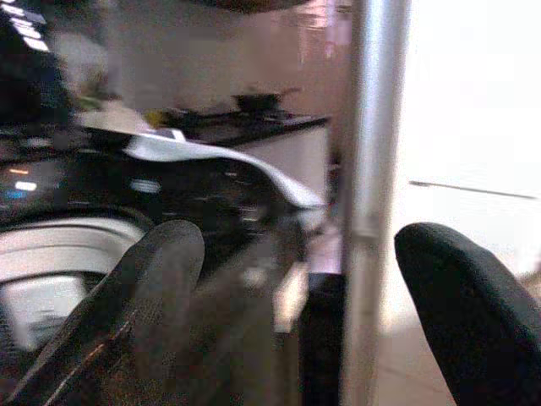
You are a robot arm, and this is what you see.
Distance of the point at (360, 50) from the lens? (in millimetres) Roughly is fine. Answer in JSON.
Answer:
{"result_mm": 389}
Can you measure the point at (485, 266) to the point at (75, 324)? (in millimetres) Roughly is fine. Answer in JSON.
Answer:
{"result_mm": 81}
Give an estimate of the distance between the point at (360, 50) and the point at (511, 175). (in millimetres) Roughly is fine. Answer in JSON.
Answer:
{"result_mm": 209}
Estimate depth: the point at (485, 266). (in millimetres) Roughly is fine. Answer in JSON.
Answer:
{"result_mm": 71}
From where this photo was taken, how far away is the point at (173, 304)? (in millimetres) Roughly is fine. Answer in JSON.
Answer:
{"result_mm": 80}
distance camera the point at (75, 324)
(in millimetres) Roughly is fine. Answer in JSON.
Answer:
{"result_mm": 61}
